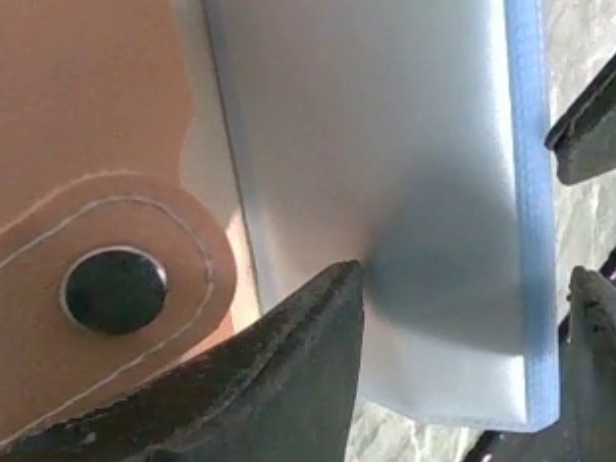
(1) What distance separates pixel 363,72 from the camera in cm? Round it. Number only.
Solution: 13
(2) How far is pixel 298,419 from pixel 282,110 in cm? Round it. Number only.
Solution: 6
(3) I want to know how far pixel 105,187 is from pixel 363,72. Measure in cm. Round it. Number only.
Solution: 4
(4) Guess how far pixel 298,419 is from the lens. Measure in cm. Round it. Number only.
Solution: 10
